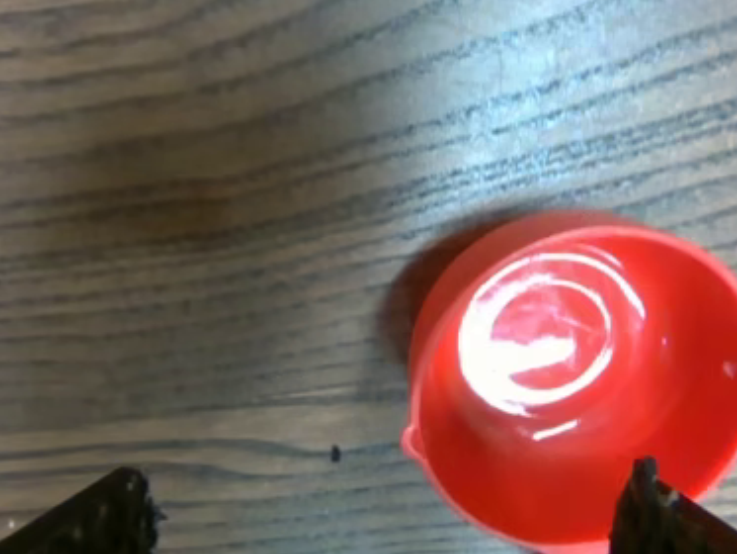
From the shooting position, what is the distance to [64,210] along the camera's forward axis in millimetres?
136

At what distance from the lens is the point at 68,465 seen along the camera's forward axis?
14.8 cm

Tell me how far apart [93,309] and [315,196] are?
54mm

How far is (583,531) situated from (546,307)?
0.146 ft

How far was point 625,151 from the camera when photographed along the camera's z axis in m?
0.132

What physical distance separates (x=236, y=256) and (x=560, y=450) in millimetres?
81

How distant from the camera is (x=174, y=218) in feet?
0.447

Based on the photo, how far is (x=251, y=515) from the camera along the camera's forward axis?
0.493ft

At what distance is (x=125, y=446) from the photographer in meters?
0.147

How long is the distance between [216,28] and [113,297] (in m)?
0.060

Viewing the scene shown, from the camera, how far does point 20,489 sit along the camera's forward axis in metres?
0.149

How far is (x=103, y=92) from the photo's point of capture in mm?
132

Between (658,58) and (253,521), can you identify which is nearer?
(658,58)

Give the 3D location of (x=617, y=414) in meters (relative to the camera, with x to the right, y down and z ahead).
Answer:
(0.053, 0.029, 0.135)

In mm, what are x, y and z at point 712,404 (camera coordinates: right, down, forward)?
(66, 24, 120)

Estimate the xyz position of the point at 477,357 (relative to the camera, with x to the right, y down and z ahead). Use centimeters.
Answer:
(2.3, 1.7, 13.7)

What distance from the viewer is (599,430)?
0.447 ft

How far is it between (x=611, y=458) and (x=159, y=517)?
0.337ft

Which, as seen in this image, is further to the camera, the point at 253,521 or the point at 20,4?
the point at 253,521

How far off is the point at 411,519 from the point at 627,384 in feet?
0.192
